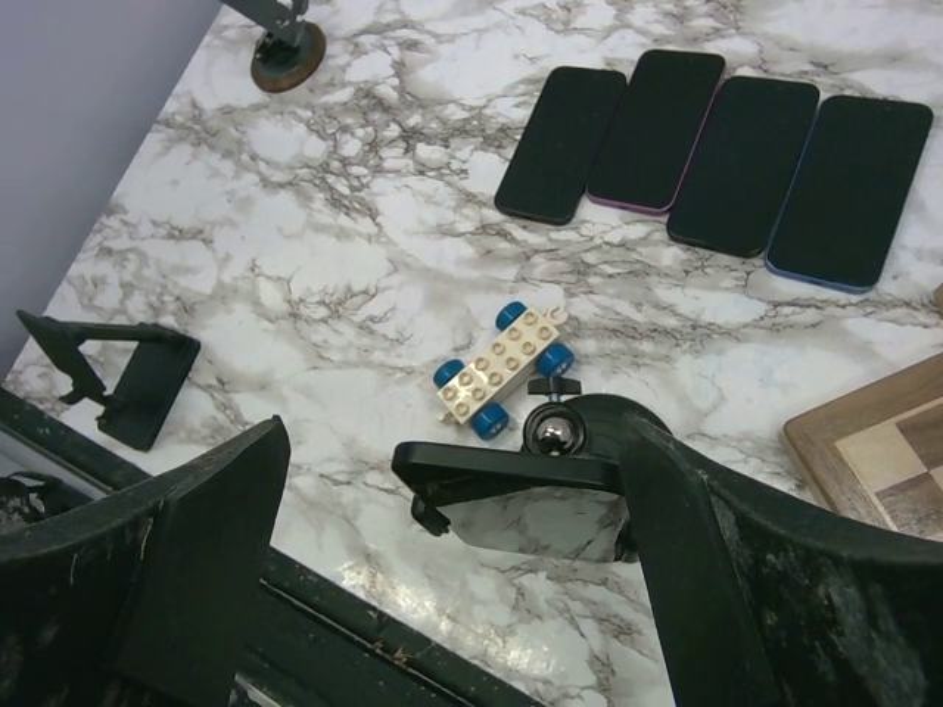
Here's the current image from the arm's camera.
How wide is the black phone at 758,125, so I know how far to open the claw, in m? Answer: Approximately 0.072 metres
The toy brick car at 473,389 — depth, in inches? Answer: Approximately 16.3 inches
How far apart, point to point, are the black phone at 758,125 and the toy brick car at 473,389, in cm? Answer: Approximately 29.1 centimetres
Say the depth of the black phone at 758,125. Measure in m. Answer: Approximately 0.431 metres
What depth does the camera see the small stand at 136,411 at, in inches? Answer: Approximately 21.2 inches
